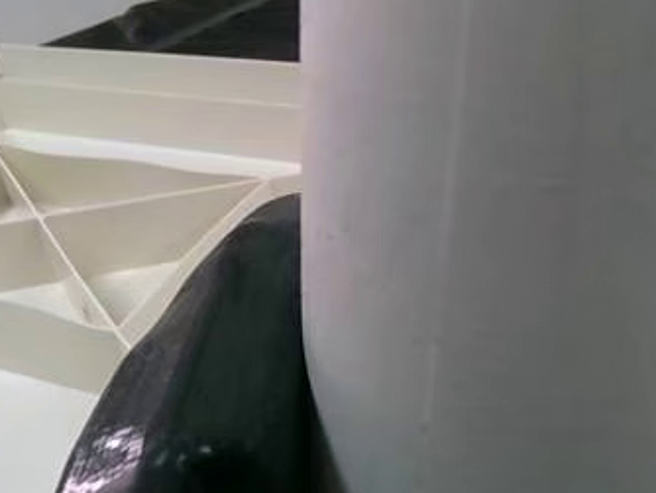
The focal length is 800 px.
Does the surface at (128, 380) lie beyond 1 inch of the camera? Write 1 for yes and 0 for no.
1
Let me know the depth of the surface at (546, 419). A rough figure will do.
2 inches
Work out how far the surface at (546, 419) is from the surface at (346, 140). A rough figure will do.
1 inch
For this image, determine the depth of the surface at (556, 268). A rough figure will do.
2 inches
